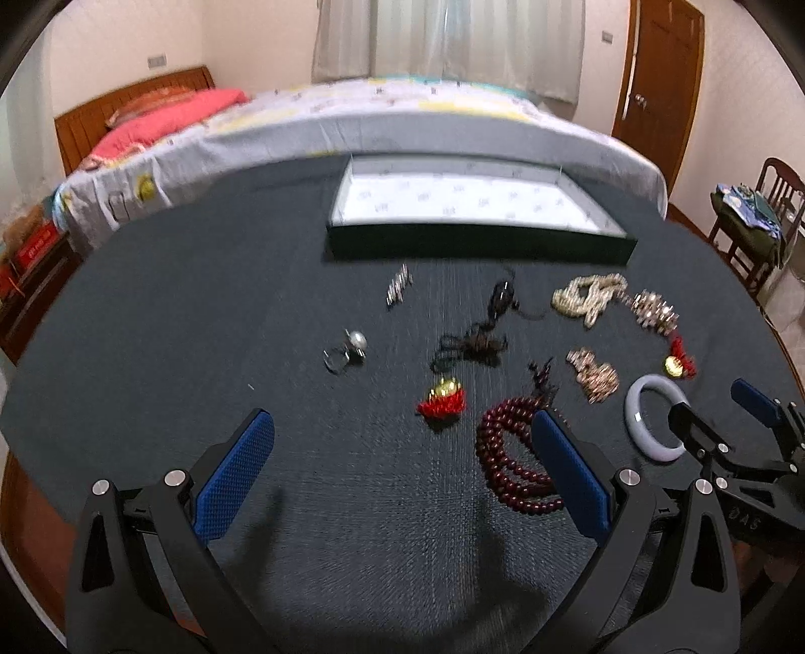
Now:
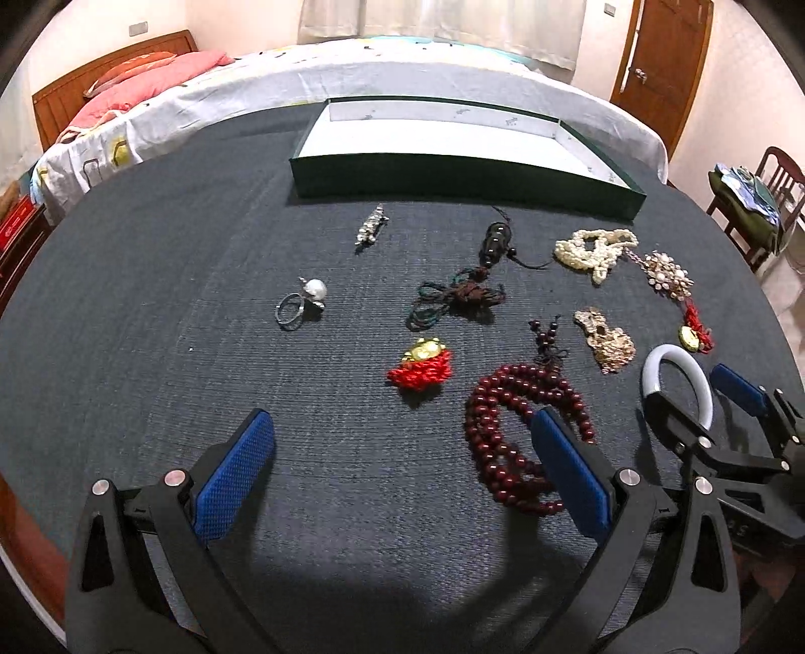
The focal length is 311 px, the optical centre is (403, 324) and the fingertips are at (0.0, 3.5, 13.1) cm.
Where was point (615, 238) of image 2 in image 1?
[607, 282]
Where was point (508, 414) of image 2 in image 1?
[510, 436]
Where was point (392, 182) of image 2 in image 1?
[414, 245]
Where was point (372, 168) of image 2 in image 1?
[396, 234]
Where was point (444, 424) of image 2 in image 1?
[460, 444]
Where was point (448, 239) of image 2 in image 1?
[462, 295]
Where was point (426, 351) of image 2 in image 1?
[446, 389]
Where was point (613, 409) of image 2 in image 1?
[598, 432]
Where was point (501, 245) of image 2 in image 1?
[506, 300]
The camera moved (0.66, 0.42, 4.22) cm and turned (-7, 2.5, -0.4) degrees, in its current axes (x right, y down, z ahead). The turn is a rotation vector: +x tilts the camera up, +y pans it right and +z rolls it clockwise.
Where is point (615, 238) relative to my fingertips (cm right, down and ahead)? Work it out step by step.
Same point in image 1: (607, 282)
Lens distortion: too large to triangulate
Depth ~ 20.2 cm
Right of the camera ~ 17.2 cm
Down from the camera ~ -7.0 cm
Offset = (right, down, depth) - fingertips = (17.2, -7.0, 20.2) - (0.0, 3.5, 13.1) = (17.2, -10.5, 7.1) cm
Is that point where the fingertips would close? no
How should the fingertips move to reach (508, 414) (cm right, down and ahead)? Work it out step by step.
Same point in image 1: (510, 436)
Lens distortion: too large to triangulate
Depth ~ 12.9 cm
Right of the camera ~ 4.7 cm
Down from the camera ~ 4.0 cm
Offset = (right, down, depth) - fingertips = (4.7, 4.0, 12.9) - (0.0, 3.5, 13.1) = (4.7, 0.5, -0.2) cm
Is that point where the fingertips would close? maybe
